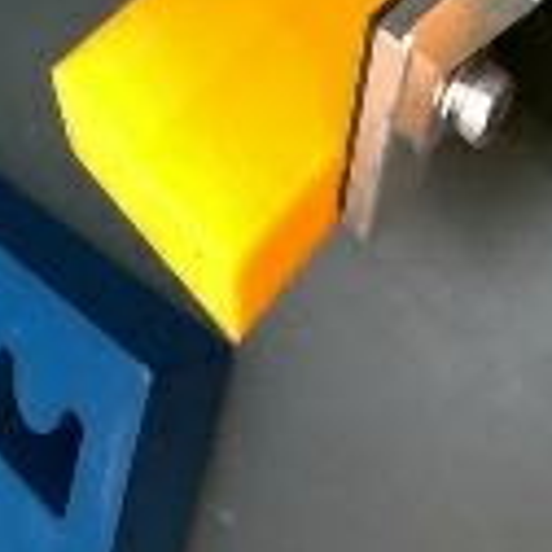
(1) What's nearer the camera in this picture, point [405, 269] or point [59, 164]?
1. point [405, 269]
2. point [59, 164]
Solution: 1. point [405, 269]
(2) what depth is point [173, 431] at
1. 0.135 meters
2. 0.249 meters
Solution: 2. 0.249 meters
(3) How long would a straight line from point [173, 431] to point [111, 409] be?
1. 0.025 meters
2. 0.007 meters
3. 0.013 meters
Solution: 1. 0.025 meters
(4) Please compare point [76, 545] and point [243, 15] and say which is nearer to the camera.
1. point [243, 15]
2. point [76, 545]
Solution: 1. point [243, 15]
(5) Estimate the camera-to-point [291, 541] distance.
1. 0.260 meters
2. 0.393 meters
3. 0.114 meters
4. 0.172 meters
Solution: 1. 0.260 meters
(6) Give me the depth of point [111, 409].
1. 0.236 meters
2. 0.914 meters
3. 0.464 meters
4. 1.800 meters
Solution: 1. 0.236 meters
